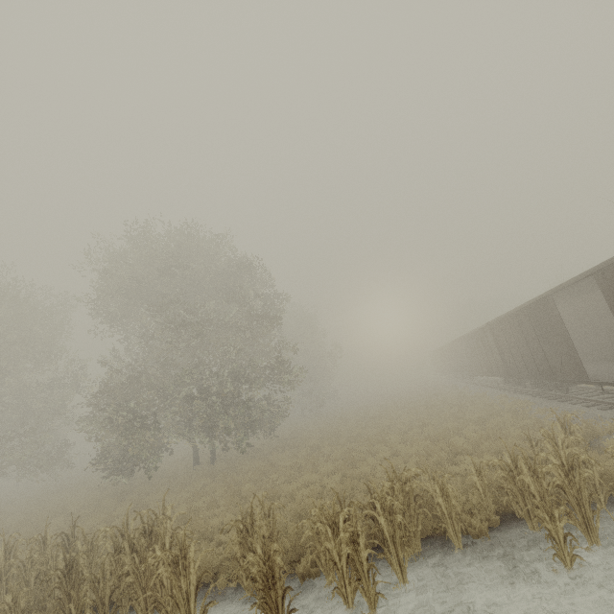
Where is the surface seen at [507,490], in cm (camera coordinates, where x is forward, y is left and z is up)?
(677, -443, -405)

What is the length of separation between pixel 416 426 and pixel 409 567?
12.6m

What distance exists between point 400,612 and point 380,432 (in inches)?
545

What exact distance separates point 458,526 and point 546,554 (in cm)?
163

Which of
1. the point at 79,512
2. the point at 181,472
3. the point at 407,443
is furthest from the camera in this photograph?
the point at 181,472

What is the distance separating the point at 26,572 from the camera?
25.8ft

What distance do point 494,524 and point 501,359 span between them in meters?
15.4

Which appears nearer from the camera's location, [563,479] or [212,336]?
[563,479]

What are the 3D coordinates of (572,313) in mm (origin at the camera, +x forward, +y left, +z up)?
(16812, -14527, -342)

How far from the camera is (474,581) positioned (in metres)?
5.64

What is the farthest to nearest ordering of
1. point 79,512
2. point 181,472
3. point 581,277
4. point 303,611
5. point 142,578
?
point 181,472 → point 79,512 → point 581,277 → point 142,578 → point 303,611

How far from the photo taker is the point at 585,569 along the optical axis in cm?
536

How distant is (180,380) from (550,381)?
1968cm

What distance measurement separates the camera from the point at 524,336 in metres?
15.5

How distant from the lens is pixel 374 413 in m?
28.1

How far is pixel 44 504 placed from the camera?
67.5 feet

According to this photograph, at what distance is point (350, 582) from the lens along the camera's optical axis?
5.76m

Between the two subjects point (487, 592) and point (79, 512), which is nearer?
point (487, 592)

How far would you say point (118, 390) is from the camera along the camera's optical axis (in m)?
17.9
